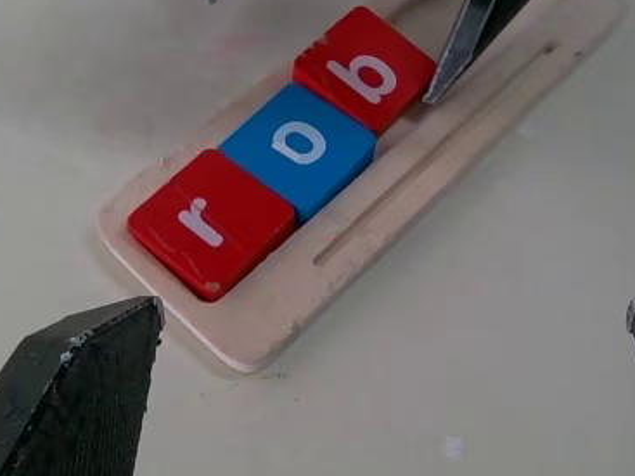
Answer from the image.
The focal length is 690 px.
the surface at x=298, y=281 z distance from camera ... 0.167 m
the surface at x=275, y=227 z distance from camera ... 0.168 m
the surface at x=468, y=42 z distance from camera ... 0.185 m
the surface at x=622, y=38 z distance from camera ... 0.213 m
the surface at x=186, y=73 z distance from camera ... 0.200 m
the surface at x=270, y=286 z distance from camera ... 0.166 m
